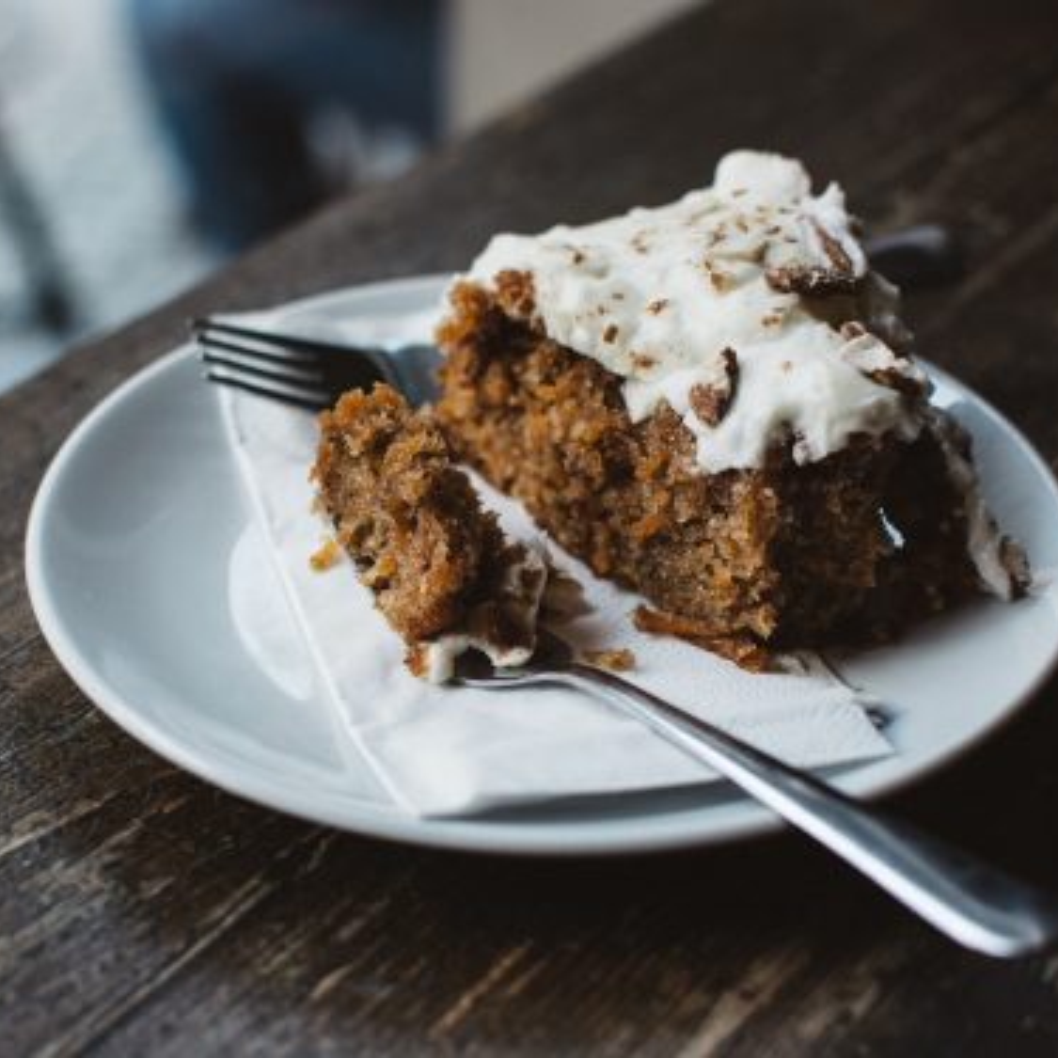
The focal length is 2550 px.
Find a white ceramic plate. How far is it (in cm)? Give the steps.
Position in the image: (263, 709)
Endpoints: (35, 591), (1042, 675)
Size in pixels = √((1042 - 35)² + (675 - 591)²) = 1010 px
Real size ≈ 17.2 cm
Distance = focal length × real size / size in pixels = 2550 × 17.2 / 1010 = 43.4 cm
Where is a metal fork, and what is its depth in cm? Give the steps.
Position in the image: (418, 362)
Endpoints: (210, 379), (955, 255)
Size in pixels = √((955 - 210)² + (379 - 255)²) = 755 px
Real size ≈ 14.8 cm
Distance = focal length × real size / size in pixels = 2550 × 14.8 / 755 = 50.0 cm
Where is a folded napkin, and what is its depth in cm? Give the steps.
Position in the image: (500, 726)
Endpoints: (246, 489), (884, 754)
Size in pixels = √((884 - 246)² + (754 - 489)²) = 691 px
Real size ≈ 11.3 cm
Distance = focal length × real size / size in pixels = 2550 × 11.3 / 691 = 41.7 cm
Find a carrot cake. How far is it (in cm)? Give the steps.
Position in the image: (712, 418)
Endpoints: (452, 311), (1022, 560)
Size in pixels = √((1022 - 452)² + (560 - 311)²) = 622 px
Real size ≈ 10.9 cm
Distance = focal length × real size / size in pixels = 2550 × 10.9 / 622 = 44.7 cm
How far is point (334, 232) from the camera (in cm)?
60.3
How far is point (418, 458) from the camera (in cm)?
44.3
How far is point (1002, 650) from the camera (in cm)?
42.7
